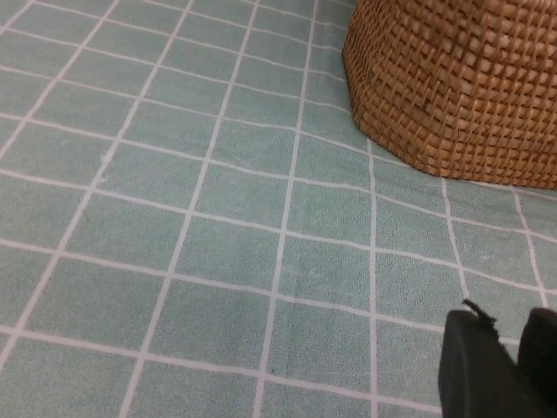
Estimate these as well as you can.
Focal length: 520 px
[INFO] the spot at pixel (79,185) depth from viewpoint: 26.3 centimetres
[INFO] the spot at pixel (531,352) or the spot at pixel (28,395) farther away: the spot at pixel (28,395)
[INFO] distance from the spot at pixel (28,395) to the spot at pixel (418,288): 17.7 centimetres
